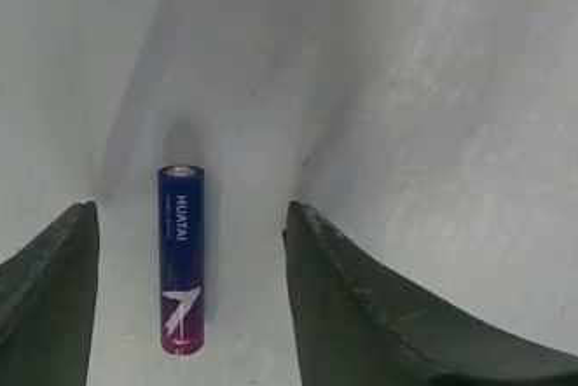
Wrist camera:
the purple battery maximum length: 4 centimeters
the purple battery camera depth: 15 centimeters
